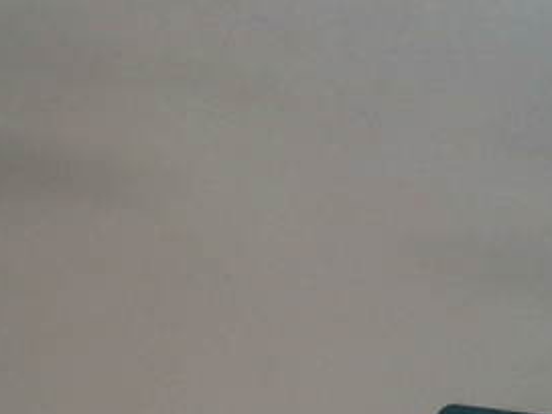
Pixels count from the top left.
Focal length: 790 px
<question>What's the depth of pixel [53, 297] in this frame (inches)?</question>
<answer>20.6 in</answer>
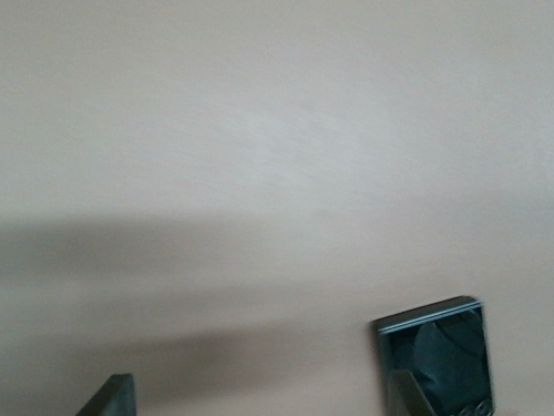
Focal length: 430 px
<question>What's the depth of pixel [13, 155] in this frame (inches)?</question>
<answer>8.9 in</answer>
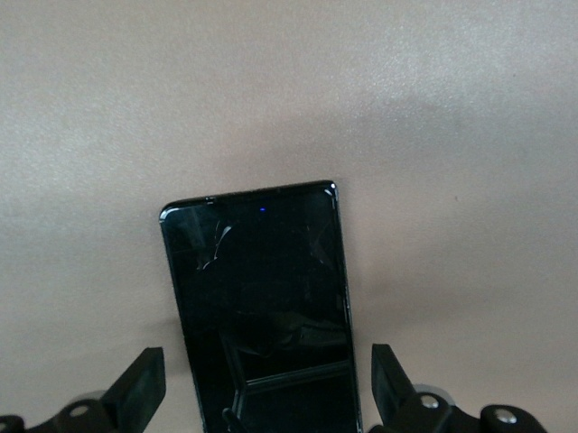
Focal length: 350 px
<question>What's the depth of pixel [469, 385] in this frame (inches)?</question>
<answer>6.7 in</answer>
